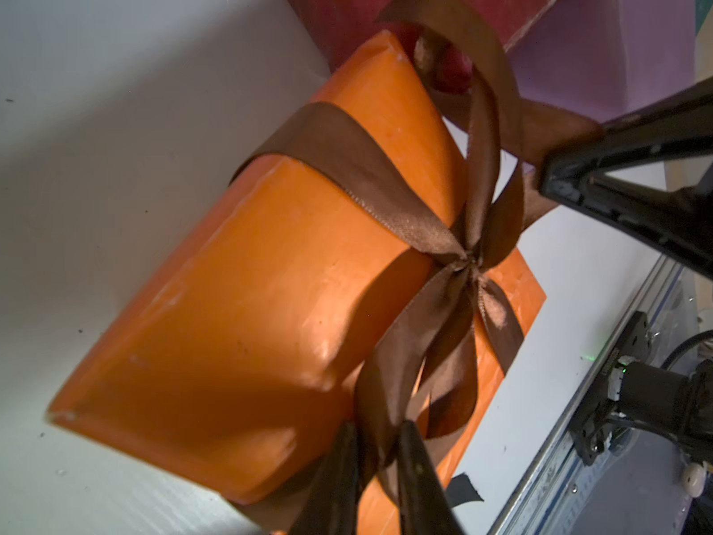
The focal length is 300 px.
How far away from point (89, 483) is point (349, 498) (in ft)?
0.45

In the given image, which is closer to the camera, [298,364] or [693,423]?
[298,364]

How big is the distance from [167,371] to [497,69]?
12.2cm

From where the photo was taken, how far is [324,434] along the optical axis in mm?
92

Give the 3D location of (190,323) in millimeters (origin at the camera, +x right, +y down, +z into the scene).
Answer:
(-40, 13, 77)

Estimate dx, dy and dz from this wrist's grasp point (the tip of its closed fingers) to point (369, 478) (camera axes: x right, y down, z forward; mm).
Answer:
(-4, 4, -13)

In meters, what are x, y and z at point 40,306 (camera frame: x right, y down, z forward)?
(-0.121, 0.014, 0.124)

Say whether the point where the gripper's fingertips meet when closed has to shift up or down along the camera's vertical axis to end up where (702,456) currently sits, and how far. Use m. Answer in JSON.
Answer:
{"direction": "down", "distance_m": 0.122}

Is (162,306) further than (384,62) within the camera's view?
No

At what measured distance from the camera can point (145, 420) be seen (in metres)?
0.07

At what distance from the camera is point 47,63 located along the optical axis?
0.391 ft

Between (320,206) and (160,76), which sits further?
(160,76)

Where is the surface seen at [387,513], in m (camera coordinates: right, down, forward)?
(0.011, 0.078, 0.100)

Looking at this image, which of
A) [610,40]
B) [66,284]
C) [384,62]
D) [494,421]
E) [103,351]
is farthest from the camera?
[494,421]

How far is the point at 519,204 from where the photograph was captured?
102 millimetres

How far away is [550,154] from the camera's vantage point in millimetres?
105

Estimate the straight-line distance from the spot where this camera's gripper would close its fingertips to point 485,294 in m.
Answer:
0.07

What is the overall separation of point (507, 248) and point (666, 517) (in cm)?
79.2

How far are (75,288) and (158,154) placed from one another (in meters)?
0.06

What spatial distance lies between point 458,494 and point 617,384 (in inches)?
9.63

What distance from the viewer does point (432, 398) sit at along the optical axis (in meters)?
0.10

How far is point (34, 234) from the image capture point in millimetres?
122

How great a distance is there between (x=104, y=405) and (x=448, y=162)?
0.12m

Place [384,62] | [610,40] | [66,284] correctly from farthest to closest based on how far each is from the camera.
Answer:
[610,40], [66,284], [384,62]

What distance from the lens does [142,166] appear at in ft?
0.44

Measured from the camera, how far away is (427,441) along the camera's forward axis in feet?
0.32

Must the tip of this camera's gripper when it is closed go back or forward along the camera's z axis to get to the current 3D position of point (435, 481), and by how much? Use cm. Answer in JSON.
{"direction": "back", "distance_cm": 2.8}
